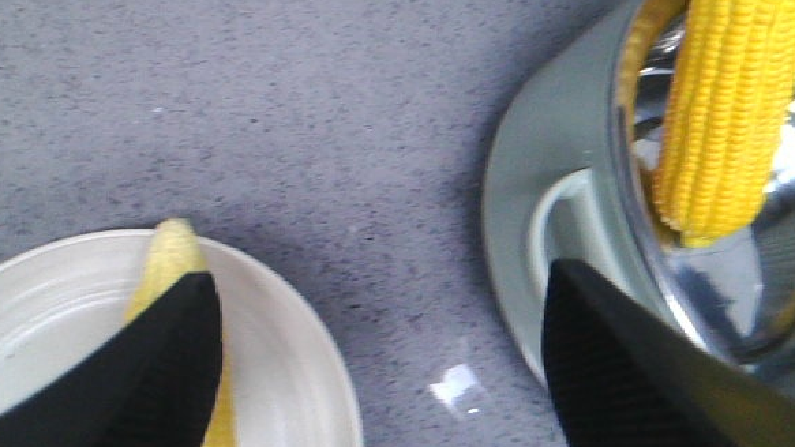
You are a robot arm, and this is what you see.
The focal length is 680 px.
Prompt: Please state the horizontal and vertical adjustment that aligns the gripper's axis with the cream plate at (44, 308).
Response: Shift 0.144 m to the left and 0.105 m down.

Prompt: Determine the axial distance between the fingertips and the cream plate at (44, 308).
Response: 0.152 m more.

